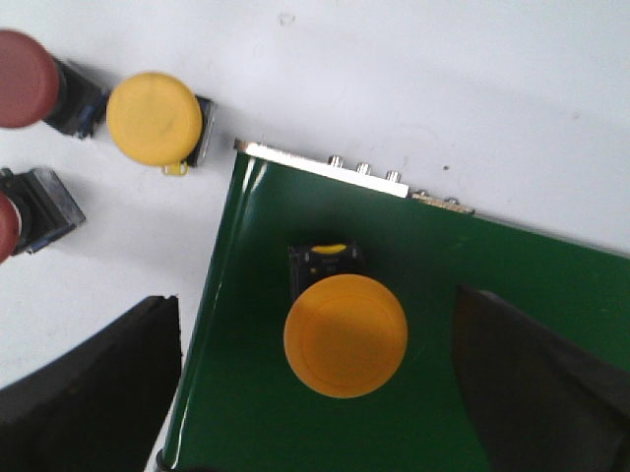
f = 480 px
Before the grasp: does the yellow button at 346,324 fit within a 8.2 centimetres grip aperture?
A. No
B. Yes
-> B
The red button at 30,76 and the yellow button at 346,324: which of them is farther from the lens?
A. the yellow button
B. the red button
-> B
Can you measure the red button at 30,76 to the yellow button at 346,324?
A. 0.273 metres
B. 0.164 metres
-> B
